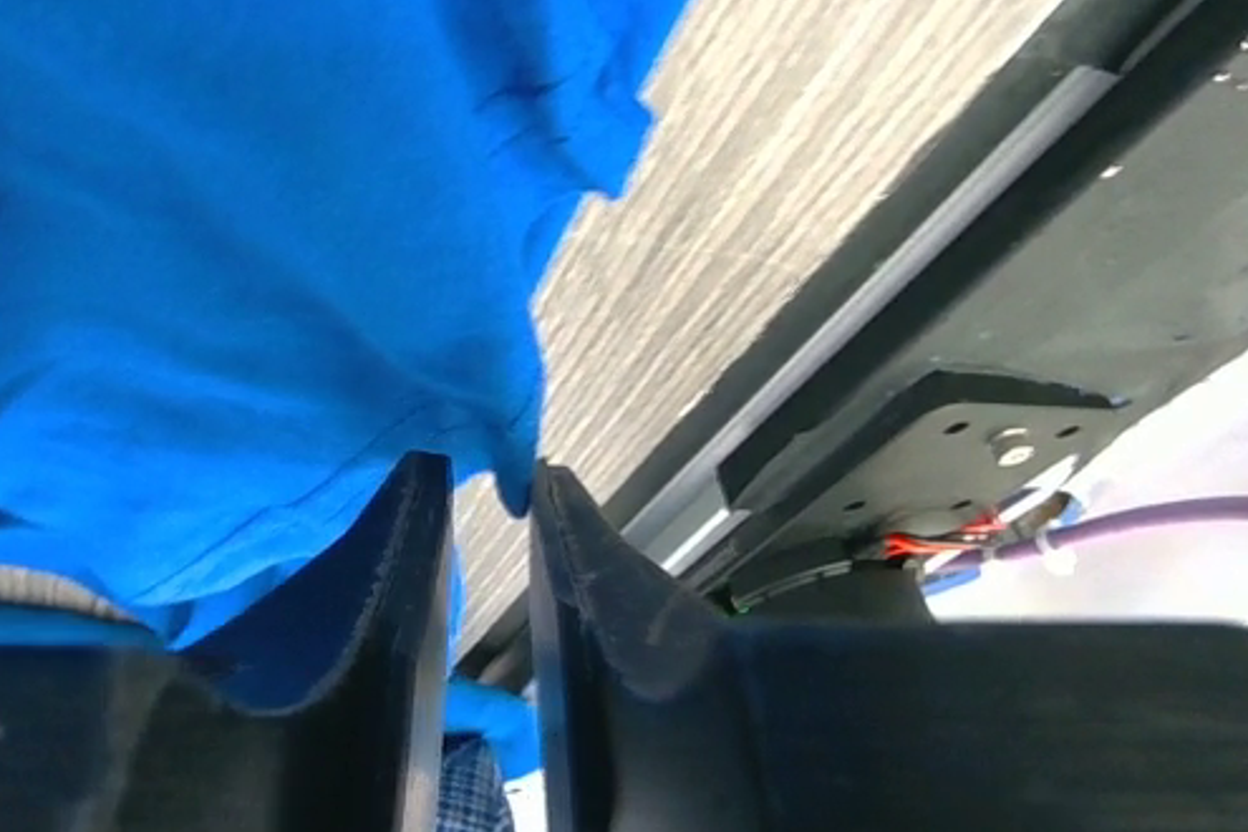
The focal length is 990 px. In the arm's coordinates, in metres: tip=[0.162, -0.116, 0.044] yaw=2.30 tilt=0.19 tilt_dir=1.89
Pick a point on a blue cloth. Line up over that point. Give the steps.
Blue cloth: at (167, 89)
Going straight down, the gripper lands at: (471, 388)
Gap right in the picture ≈ -0.032 m
Gap up in the picture ≈ 0.056 m
Picture right, in the arm's axes = (cos(yaw), sin(yaw)) = (cos(2.30), sin(2.30)) = (-0.666, 0.746)
Picture up, in the arm's axes = (-sin(yaw), cos(yaw)) = (-0.746, -0.666)
Move = gap right · picture right + gap up · picture up = -0.032 · (-0.666, 0.746) + 0.056 · (-0.746, -0.666) = (-0.020, -0.061) m
Goal = tip + move = (0.162, -0.116) + (-0.020, -0.061) = (0.142, -0.177) m
Distance to move = √((-0.020)² + (-0.061)²) = 0.064 m
Lined up to begin with (within 0.02 m)? 0.064 ≥ 0.02, so no
